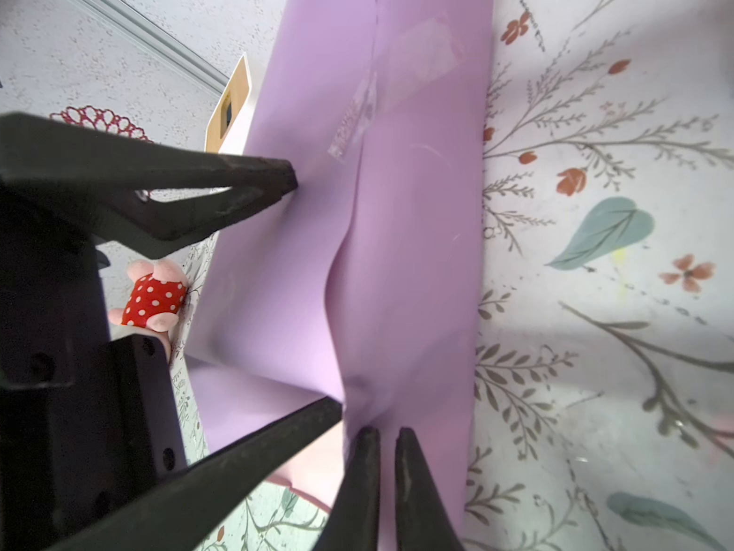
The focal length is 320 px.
If I'm looking through this camera, how far away is the spot at 368,389, in meters?

Approximately 0.10 meters

Is it the spot at 519,492 or the spot at 242,524 that's closer to the camera?

The spot at 519,492

Judging by depth only, is the spot at 612,295 nearer to the viewer than the spot at 597,105?

Yes

What's the distance to the spot at 635,343 from the camera position, in meters?

Approximately 0.09 meters

Find the depth of the spot at 339,335. Give it in meters.

Approximately 0.09 meters

Estimate the true distance between the spot at 612,295 and the spot at 339,335. Give it in meters.

Approximately 0.09 meters

